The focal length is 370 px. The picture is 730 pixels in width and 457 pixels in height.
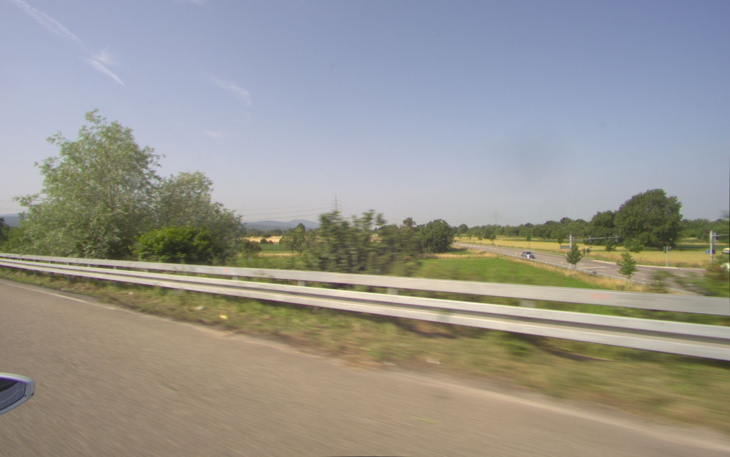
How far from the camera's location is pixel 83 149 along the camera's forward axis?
58.3 ft

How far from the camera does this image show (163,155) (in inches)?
727

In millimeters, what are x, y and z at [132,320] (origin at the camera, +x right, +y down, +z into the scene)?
(-4649, 1618, 7442)

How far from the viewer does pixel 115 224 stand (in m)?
16.9

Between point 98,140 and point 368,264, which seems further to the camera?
point 98,140

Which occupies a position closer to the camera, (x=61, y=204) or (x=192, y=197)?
(x=61, y=204)

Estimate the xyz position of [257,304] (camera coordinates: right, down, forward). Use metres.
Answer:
(-2.17, 1.32, 7.48)

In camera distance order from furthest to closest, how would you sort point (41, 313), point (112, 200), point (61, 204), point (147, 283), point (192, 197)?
point (192, 197) > point (112, 200) > point (61, 204) > point (147, 283) > point (41, 313)

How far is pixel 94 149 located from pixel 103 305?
40.2 ft

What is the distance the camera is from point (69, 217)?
54.5 ft

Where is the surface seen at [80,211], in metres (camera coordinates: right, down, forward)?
(-13.20, -1.05, 17.28)

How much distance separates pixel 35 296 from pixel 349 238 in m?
9.27

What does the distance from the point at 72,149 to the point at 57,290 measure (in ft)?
25.7

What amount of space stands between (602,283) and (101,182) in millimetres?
53562

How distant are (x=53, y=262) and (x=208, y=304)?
11.3 m

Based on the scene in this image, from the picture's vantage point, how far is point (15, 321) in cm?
726

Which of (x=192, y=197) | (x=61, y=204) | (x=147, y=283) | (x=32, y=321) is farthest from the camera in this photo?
(x=192, y=197)

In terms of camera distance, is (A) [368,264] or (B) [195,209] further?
(B) [195,209]

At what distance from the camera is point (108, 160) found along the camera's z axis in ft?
56.6

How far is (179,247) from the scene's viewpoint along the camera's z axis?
1574cm

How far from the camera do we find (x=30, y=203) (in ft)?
53.5

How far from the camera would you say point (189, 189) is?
70.6 ft

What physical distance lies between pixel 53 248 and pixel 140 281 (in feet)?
40.4
